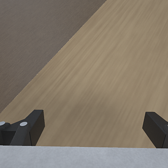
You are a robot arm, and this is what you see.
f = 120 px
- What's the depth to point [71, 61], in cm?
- 19.8 cm
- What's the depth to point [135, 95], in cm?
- 15.9 cm
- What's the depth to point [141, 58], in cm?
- 18.9 cm
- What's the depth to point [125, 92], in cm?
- 16.3 cm
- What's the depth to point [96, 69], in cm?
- 18.6 cm
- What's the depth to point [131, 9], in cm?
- 25.3 cm
